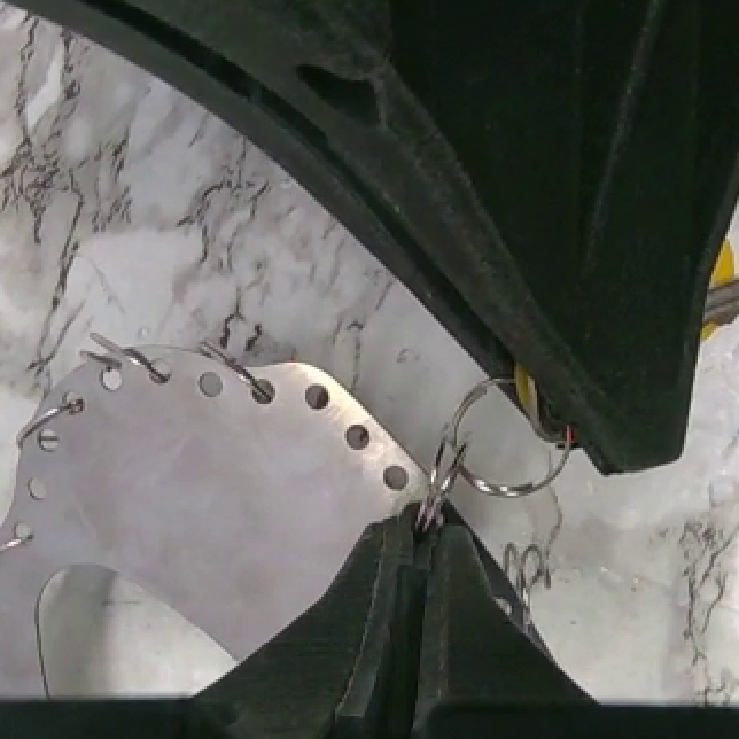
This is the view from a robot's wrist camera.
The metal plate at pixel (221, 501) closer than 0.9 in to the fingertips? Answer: no
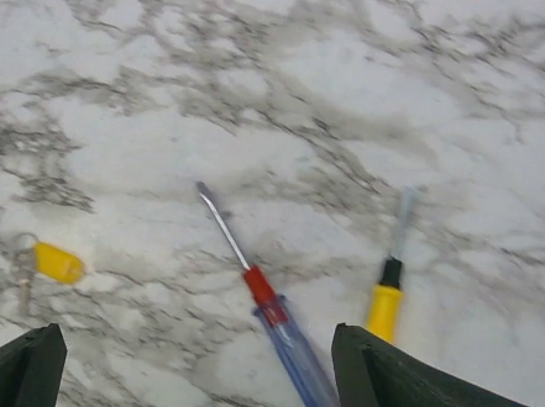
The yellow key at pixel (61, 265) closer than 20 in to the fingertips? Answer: yes
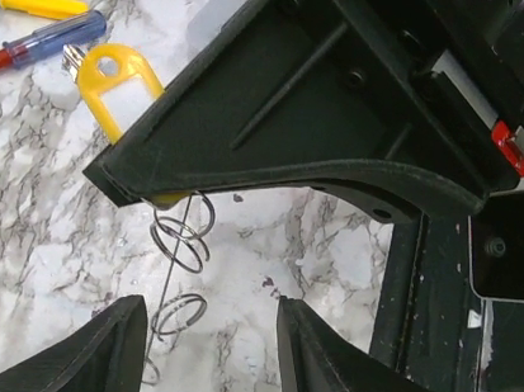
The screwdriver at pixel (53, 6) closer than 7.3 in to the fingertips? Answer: no
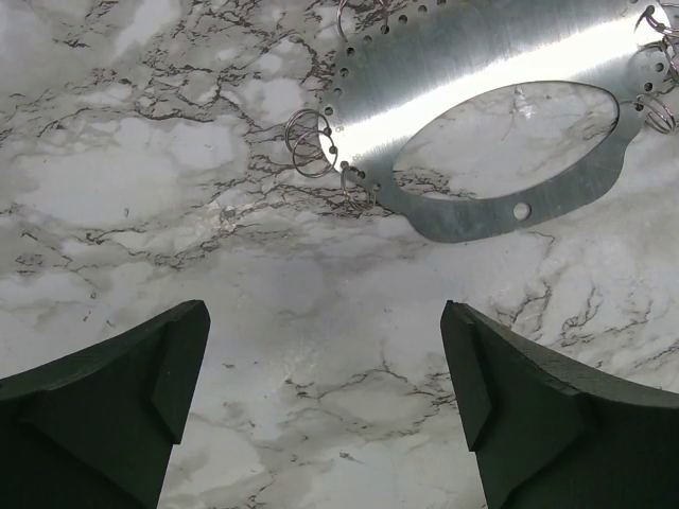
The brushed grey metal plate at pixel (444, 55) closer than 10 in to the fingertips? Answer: yes
